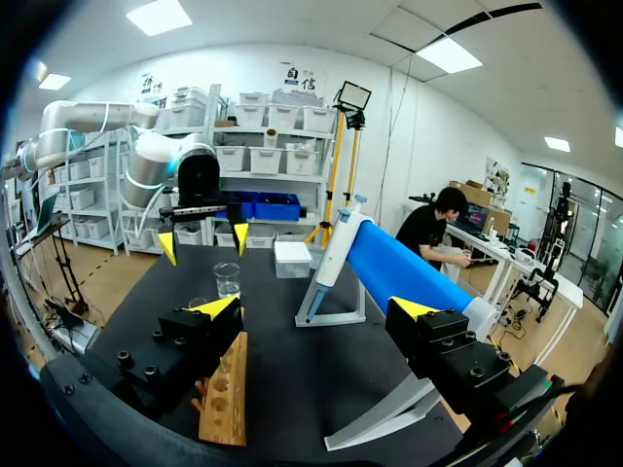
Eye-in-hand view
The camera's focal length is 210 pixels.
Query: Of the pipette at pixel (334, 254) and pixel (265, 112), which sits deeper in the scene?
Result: Pixel (265, 112)
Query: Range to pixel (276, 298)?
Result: 50.7 cm
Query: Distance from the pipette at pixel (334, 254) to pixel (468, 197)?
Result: 331.4 cm
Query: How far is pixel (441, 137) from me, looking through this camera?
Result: 249.4 cm
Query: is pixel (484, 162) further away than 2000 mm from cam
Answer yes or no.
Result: Yes
